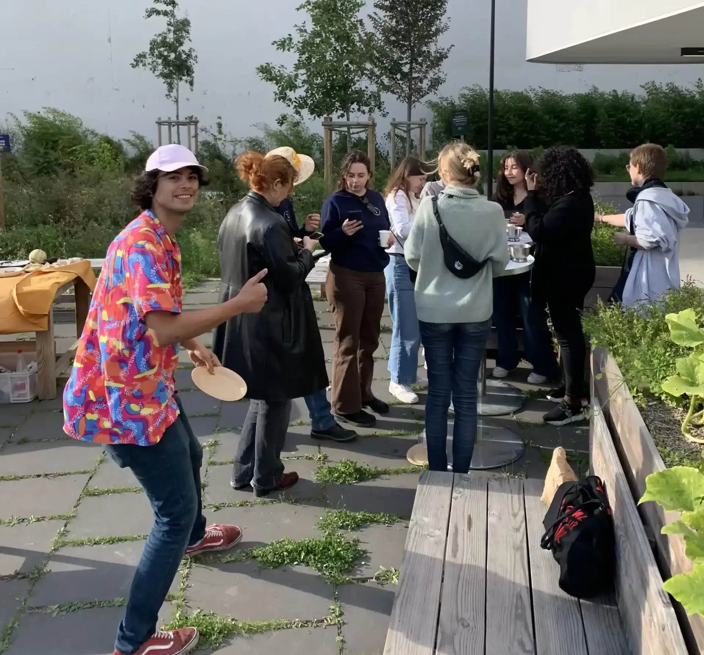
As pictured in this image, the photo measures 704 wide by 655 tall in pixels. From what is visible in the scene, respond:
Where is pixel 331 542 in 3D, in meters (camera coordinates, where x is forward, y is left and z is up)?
(3.19, 0.09, -0.93)

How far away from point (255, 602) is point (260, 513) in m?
0.71

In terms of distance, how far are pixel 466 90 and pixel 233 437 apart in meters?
13.3

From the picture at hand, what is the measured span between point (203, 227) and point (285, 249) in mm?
7796

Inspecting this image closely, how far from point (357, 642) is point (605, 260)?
152 inches

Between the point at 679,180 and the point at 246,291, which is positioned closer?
the point at 246,291

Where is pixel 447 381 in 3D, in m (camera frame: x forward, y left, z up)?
(3.59, -0.46, -0.26)

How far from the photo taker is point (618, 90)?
16.8 metres

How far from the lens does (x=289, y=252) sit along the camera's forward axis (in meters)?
3.28

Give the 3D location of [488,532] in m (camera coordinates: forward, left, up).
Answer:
(2.77, -0.51, -0.77)

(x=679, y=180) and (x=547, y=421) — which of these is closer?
(x=547, y=421)

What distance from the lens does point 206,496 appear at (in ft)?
12.1

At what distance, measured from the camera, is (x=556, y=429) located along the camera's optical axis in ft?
14.8

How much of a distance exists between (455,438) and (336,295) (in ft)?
4.05

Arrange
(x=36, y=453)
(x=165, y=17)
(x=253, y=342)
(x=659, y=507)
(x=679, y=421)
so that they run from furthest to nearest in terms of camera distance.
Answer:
(x=165, y=17)
(x=36, y=453)
(x=253, y=342)
(x=679, y=421)
(x=659, y=507)

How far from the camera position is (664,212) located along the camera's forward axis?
14.2ft

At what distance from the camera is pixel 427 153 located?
14.6 m

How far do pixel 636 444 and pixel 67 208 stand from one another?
32.8 feet

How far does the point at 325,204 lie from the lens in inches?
173

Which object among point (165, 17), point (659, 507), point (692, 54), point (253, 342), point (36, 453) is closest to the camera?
point (659, 507)

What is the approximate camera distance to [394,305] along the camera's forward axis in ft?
16.1

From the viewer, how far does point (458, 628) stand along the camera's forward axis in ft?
7.27

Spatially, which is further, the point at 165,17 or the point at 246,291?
the point at 165,17
